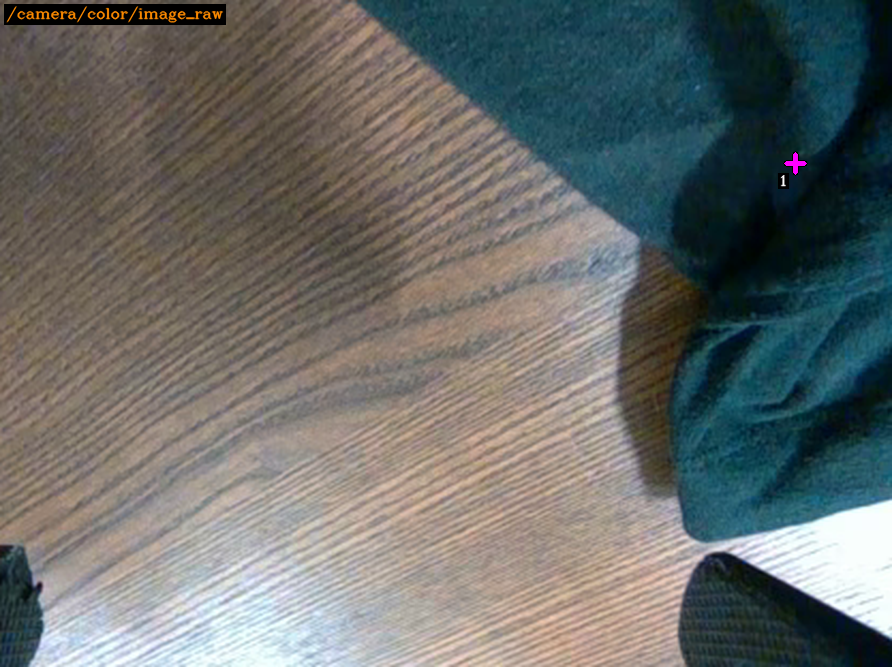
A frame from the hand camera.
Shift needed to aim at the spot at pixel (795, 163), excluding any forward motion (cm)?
7.4 right / 4.8 up

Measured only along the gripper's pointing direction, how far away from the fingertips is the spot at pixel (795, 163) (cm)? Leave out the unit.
4.7

